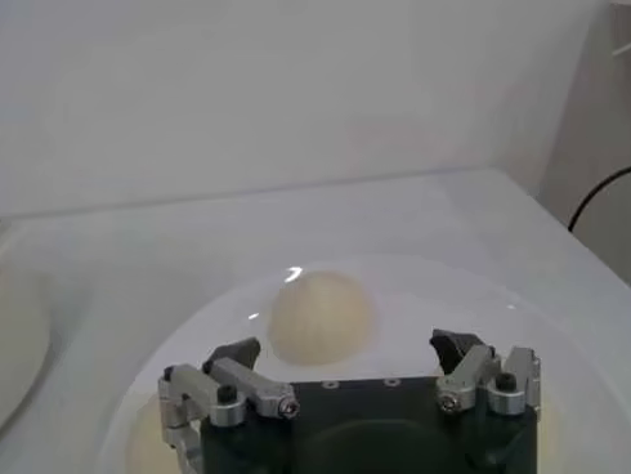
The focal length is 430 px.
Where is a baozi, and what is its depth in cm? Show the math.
Location: (322, 316)
Endpoints: (271, 318), (375, 318)
Span in pixels = 375 - 271 = 104 px
Real span: about 8.7 cm
Distance = focal length * real span / span in pixels = 430 * 8.7 / 104 = 36.0 cm
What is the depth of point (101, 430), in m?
0.298
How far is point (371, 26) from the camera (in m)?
0.509
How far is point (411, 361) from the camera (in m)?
0.321
